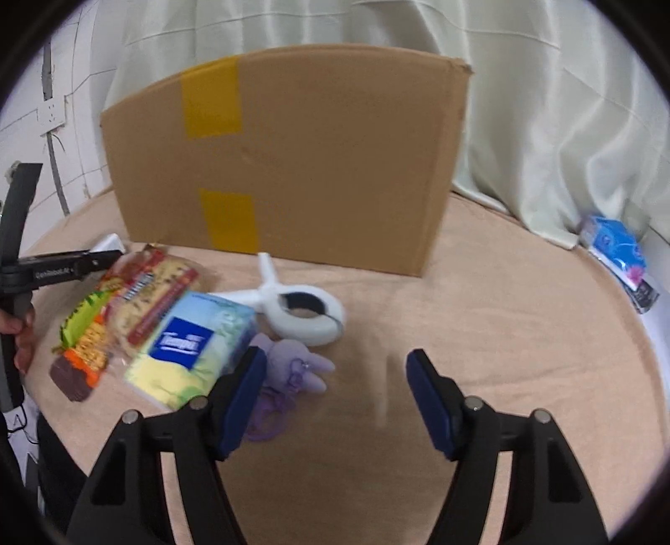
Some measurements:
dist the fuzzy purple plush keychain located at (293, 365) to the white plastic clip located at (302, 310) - 4.5 centimeters
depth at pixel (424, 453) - 9.9 centimeters
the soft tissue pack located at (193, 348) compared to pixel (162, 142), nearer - The soft tissue pack located at (193, 348)
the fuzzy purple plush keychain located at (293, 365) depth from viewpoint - 11.4 centimeters
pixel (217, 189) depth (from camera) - 17.3 centimeters
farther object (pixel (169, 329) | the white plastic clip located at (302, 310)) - The white plastic clip located at (302, 310)
